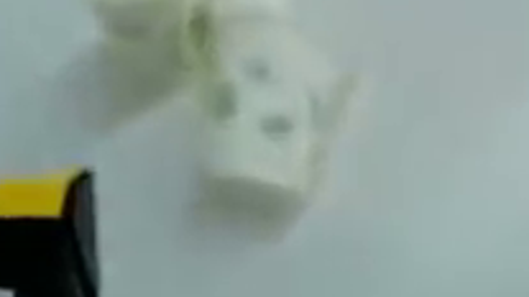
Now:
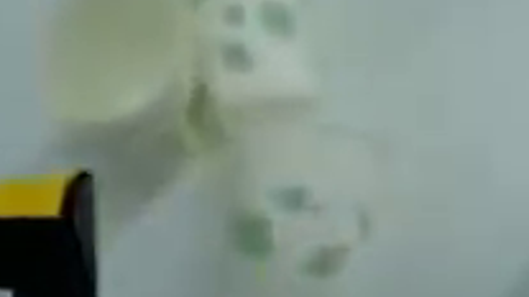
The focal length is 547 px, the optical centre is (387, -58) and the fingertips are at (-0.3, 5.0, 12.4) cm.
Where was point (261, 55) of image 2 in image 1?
out of view
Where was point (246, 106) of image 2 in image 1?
[239, 21]
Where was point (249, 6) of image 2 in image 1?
out of view
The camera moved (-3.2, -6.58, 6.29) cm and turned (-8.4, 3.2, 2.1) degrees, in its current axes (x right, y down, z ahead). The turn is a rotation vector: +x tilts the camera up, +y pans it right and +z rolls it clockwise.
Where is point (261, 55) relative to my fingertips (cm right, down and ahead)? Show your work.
In image 1: out of view, so can't triangulate
Depth ≈ 23.1 cm
Right of the camera ≈ -5.5 cm
Down from the camera ≈ 4.9 cm
Offset = (right, down, depth) − fingertips = (-5.5, 4.9, 23.1) − (-0.3, 5.0, 12.4) = (-5.2, -0.1, 10.7) cm
Between the fingers? no
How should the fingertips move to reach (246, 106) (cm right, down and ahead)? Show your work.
In image 1: (239, 21)
Lens distortion: significant, but it mostly cancels in the depth
With the camera's turn undone = (239, 21) rotated by (8.4, -3.2, -2.1) degrees = (209, -53)
Shift in y = -53 − 106 = -159 px
Pixels from centre = -53 − (-58) = 5 px
Depth = (focal length × move down − pixels from centre × move ahead) / shift = (547 × (-6.58) − 5 × 6.29) / (-159) = (-3599.26 − 31.45) / (-159) = -3630.71 / (-159) = 22.8 cm
Right of the camera ≈ -6.2 cm
Down from the camera ≈ 7.2 cm
Offset = (right, down, depth) − fingertips = (-6.2, 7.2, 22.8) − (-0.3, 5.0, 12.4) = (-5.9, 2.2, 10.4) cm
Between the fingers? no
